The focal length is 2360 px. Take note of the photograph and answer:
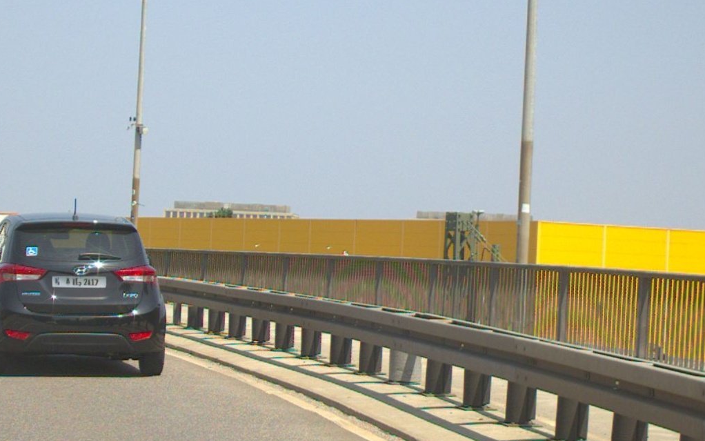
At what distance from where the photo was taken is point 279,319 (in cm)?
2694

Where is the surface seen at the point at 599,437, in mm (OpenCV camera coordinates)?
(1594, 1391, 15346)

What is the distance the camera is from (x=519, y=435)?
1575 centimetres

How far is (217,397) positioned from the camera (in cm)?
1959

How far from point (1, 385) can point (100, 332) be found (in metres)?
1.61

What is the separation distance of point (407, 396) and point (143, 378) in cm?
375

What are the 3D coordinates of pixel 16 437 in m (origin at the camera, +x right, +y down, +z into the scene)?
(-2.27, 1.46, 15.89)

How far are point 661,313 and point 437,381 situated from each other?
3.43 meters

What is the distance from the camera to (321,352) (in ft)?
79.7

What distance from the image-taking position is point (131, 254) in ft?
73.2

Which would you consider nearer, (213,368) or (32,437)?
(32,437)

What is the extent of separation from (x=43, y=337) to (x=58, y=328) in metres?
0.16

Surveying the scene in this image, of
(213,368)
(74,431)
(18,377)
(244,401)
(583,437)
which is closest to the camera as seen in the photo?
(583,437)

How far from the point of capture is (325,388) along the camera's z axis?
20223mm

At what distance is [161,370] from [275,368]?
3.69 ft

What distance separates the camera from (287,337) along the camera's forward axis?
2683cm

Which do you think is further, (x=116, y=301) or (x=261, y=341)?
(x=261, y=341)

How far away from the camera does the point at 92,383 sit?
2082cm

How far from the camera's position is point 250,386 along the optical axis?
67.9 ft

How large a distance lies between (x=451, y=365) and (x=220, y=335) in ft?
29.1

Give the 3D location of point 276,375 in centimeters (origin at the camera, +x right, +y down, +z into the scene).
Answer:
(-70, 144, 2212)

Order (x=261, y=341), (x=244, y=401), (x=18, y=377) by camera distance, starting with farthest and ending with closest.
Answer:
1. (x=261, y=341)
2. (x=18, y=377)
3. (x=244, y=401)

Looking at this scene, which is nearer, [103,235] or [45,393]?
[45,393]
